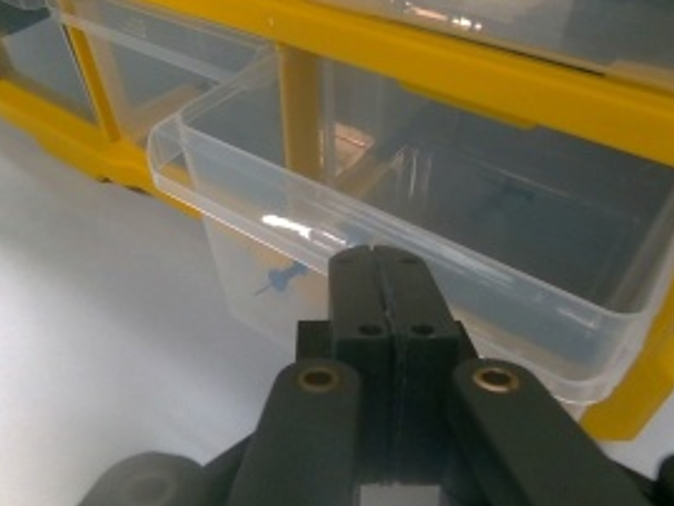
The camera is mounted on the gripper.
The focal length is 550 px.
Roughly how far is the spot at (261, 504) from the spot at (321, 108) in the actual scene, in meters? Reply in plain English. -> The direct distance between the spot at (261, 504) and the spot at (321, 108) works out to 0.152 m.
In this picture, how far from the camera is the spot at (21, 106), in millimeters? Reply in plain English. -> The distance between the lens and the spot at (21, 106) is 302 mm.
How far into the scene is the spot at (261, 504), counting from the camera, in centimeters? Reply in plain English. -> In this image, the depth of the spot at (261, 504) is roughly 5.1 cm.
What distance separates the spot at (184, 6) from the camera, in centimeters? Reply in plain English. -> Looking through the camera, the spot at (184, 6) is about 17.6 cm away.
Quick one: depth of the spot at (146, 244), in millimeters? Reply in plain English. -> The spot at (146, 244) is at a depth of 257 mm.
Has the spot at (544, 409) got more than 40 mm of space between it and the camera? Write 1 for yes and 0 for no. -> 1
